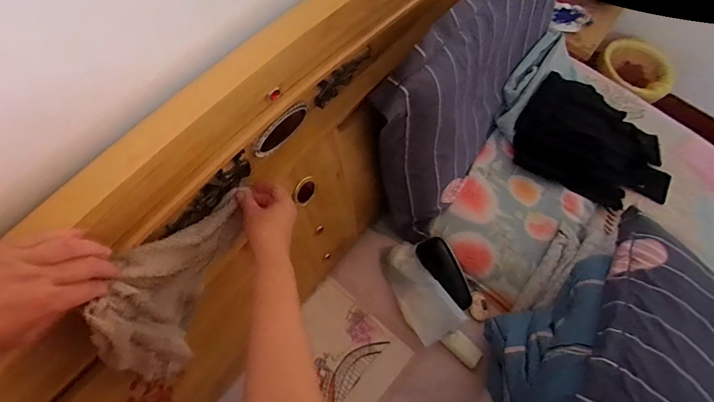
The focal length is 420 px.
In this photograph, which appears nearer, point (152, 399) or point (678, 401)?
point (152, 399)

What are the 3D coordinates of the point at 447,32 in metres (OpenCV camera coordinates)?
(0.150, -0.279, 0.692)

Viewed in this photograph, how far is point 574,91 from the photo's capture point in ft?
3.676

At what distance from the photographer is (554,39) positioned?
3.582 ft

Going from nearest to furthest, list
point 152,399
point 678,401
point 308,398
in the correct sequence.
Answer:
1. point 308,398
2. point 152,399
3. point 678,401

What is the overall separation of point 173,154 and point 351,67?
12.72 inches

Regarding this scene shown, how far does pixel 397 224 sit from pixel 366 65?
16.72 inches

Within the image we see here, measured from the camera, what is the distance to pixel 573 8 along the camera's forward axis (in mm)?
1406

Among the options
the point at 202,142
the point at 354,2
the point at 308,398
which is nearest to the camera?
the point at 308,398

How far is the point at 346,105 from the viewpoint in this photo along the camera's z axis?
0.656 meters

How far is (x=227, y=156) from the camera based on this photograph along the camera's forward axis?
0.489m

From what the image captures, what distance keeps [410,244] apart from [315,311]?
10.37 inches

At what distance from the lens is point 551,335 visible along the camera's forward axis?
76.8cm

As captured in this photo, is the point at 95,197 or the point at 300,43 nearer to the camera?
the point at 95,197

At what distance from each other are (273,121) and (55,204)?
25.3 centimetres

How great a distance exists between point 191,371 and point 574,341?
2.073ft

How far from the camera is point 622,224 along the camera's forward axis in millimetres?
881

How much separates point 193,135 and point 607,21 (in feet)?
5.200

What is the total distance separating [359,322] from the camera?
2.976ft

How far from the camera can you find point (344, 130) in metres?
0.693

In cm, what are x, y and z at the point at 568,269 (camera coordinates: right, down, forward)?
(46.7, 15.1, 92.5)

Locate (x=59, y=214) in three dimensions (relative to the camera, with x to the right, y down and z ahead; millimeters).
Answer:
(-250, 11, 352)

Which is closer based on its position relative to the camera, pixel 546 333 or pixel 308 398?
pixel 308 398
